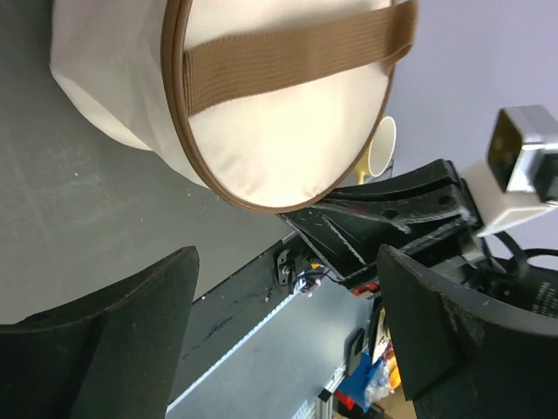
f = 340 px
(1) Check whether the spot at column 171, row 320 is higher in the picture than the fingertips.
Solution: No.
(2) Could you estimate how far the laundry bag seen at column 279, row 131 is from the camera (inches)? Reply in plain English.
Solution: The laundry bag seen at column 279, row 131 sits about 7.1 inches away.
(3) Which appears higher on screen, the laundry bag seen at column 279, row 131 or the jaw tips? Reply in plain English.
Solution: In the shot, the laundry bag seen at column 279, row 131 appears higher than the jaw tips.
